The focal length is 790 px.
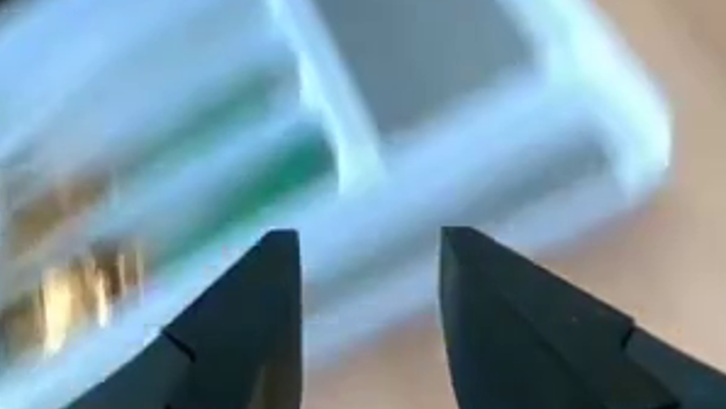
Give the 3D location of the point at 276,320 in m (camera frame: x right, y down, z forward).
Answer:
(-0.009, 0.011, 0.079)

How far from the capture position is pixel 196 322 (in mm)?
78

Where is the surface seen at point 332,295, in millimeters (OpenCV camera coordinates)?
(-14, 39, 354)

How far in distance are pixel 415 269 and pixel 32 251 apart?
9.07 inches

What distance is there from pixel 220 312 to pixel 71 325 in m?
0.364

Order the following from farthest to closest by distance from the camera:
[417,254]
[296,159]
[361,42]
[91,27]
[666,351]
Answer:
[91,27] → [361,42] → [296,159] → [417,254] → [666,351]

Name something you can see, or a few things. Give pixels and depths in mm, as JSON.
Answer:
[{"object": "tray", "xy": [249, 118], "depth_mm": 415}]

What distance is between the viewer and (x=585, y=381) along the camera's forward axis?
0.226 ft

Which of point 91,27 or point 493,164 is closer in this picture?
point 493,164

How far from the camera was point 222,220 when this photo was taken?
16.25 inches

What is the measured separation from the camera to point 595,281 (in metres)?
0.355

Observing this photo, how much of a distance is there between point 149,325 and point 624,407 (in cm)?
34.6

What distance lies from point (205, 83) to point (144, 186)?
6.6 centimetres

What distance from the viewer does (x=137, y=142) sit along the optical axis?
0.448 metres

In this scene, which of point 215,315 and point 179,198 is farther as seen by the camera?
point 179,198

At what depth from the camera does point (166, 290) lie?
0.385 meters

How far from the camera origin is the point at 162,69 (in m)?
0.457

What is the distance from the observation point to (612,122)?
13.56 inches
